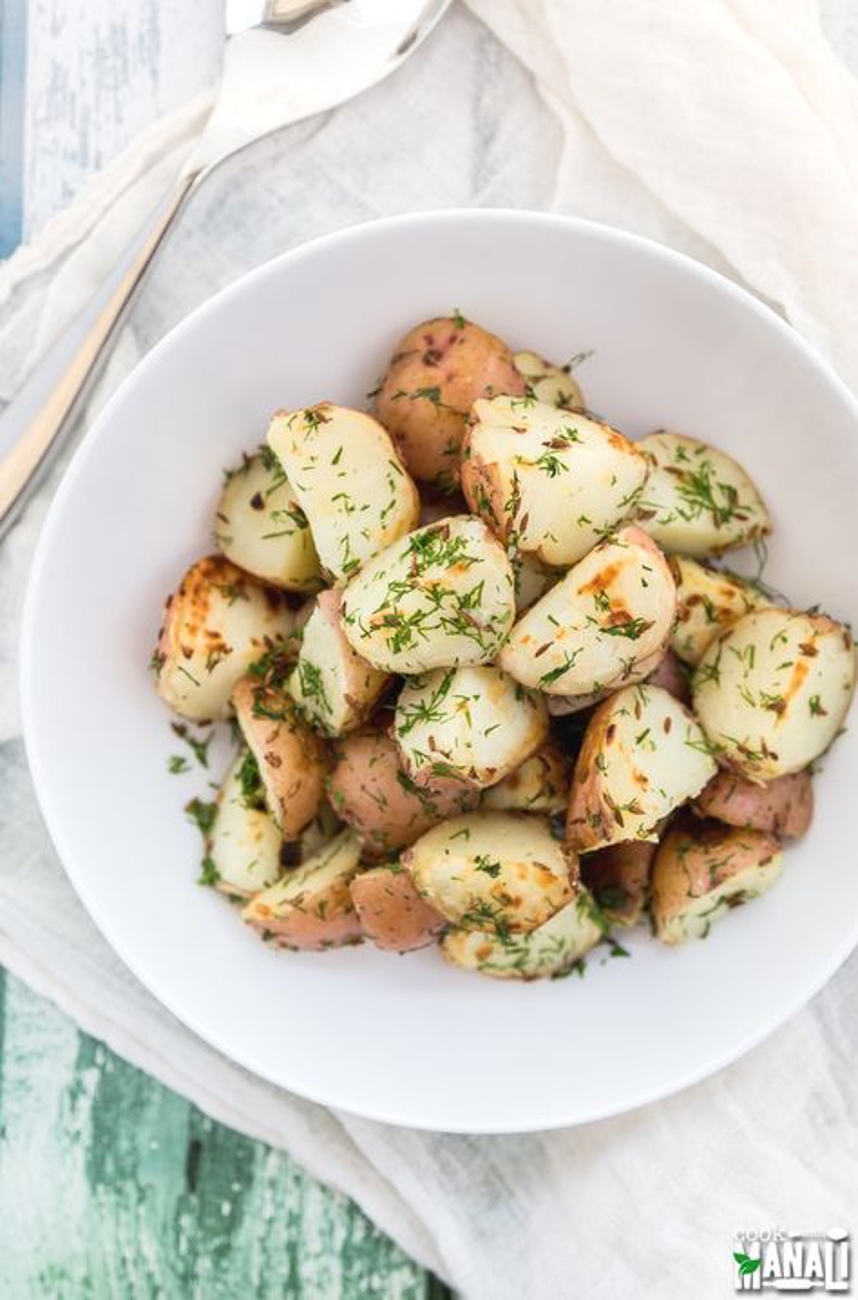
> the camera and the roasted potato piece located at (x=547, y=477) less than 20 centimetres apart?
No
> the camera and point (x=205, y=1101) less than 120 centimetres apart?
Yes
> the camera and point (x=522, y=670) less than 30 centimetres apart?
No
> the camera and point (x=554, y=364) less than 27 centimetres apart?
No
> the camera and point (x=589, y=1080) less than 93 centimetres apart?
Yes
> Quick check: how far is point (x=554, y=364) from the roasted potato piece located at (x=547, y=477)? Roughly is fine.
Roughly 7 centimetres.
